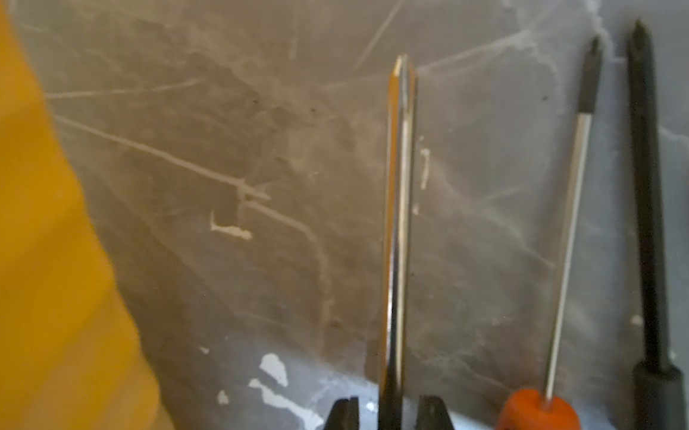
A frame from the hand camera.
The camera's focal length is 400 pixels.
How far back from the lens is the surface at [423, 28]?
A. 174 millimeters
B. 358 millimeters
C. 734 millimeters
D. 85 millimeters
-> D.
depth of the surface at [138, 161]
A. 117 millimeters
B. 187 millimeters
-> A.
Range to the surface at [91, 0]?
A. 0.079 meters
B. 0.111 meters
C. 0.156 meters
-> B.
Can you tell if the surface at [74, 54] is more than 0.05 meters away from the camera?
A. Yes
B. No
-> A.
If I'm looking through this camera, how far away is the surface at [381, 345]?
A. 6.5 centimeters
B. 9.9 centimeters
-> B.
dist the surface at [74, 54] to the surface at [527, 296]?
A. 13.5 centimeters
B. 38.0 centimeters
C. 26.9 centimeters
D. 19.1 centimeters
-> A.
